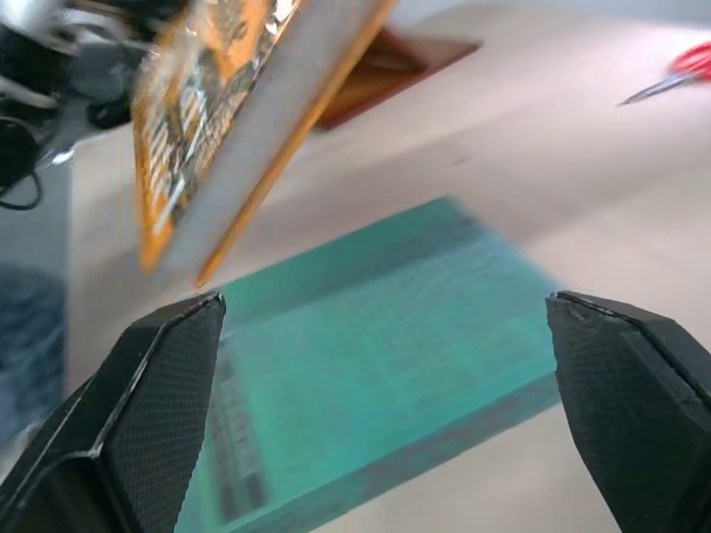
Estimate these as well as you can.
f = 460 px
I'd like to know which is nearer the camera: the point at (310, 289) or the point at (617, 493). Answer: point at (617, 493)
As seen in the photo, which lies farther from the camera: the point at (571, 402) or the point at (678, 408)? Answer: point at (571, 402)
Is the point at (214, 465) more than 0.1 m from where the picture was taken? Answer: Yes.
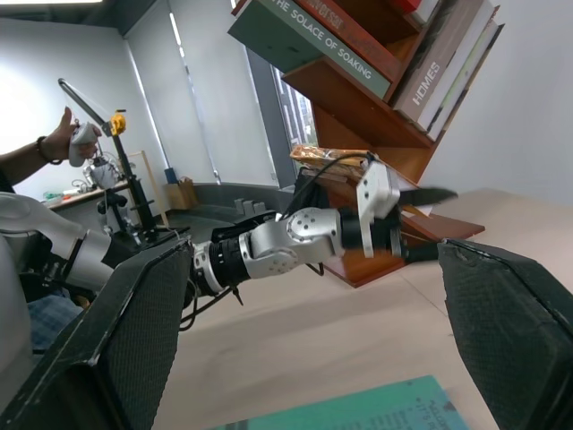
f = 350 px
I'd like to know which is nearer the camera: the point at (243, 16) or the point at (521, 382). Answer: point at (521, 382)
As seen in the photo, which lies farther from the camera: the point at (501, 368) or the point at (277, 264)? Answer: point at (277, 264)
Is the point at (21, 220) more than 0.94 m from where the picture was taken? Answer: No.
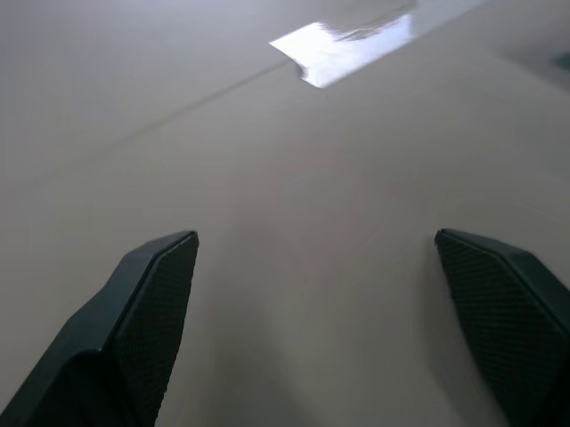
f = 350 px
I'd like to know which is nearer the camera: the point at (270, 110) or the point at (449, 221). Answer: point at (449, 221)
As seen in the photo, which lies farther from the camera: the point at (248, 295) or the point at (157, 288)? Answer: point at (248, 295)
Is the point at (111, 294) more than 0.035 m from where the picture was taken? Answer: Yes.
